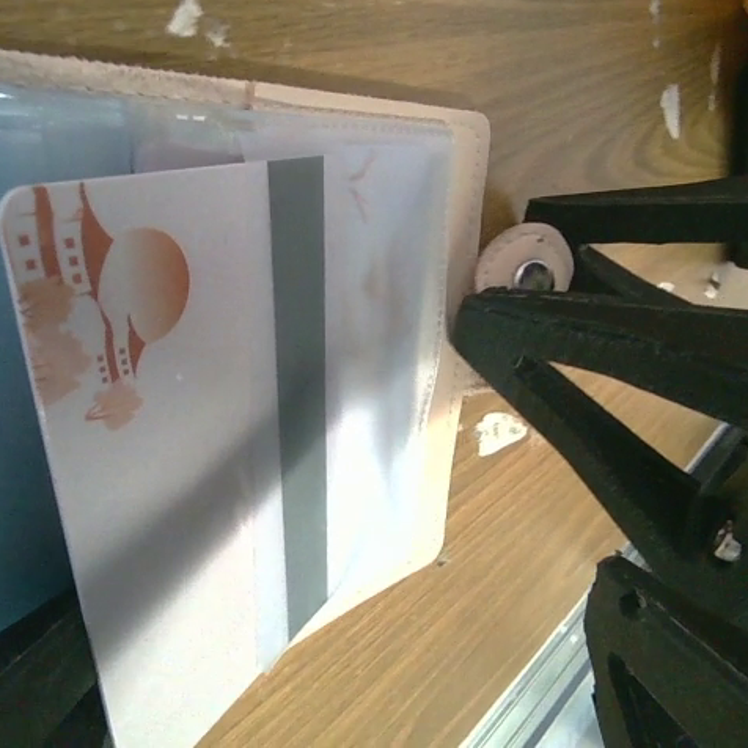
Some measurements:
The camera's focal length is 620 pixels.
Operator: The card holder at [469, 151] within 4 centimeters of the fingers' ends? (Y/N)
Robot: N
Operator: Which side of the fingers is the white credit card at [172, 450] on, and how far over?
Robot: 2.6 centimeters left
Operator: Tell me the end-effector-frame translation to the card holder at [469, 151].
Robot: 2.1 centimeters right; 6.0 centimeters up; 6.0 centimeters forward
